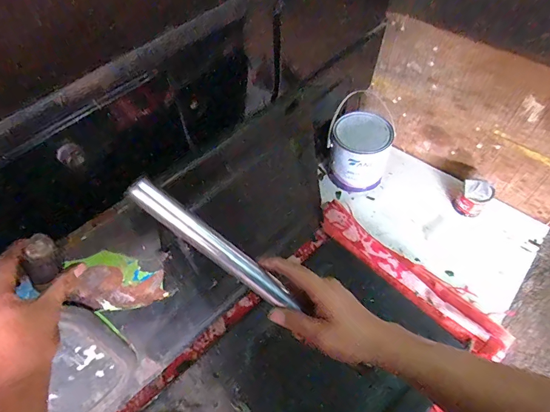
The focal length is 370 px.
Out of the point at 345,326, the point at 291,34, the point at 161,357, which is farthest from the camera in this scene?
the point at 291,34

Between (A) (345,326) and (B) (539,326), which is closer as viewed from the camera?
(A) (345,326)

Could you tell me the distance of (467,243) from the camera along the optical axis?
86.2cm

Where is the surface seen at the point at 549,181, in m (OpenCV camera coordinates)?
(0.603, -0.054, 0.808)

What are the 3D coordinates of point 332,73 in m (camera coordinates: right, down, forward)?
(0.160, -0.374, 1.034)

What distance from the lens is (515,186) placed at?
2.835ft

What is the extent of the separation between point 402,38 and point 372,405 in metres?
0.773

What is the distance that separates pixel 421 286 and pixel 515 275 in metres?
0.220

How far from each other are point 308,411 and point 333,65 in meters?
0.842

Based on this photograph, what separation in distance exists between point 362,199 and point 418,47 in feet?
1.226

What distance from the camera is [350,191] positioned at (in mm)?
959

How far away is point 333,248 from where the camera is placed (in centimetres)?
83.6

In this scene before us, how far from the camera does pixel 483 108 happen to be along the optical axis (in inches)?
31.88

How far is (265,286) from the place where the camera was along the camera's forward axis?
15.25 inches

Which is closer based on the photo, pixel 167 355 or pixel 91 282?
pixel 91 282

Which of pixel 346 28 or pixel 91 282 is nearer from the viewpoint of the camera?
pixel 91 282

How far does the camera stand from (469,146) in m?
0.890

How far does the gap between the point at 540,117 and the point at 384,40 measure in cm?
37.7

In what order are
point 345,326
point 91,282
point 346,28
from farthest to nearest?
point 346,28 > point 91,282 > point 345,326

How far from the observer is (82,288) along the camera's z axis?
0.486m

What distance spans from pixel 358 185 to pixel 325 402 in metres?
0.527

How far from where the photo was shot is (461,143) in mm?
900

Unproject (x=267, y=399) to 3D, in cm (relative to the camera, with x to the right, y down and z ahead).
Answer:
(-1.4, 34.8, 66.0)
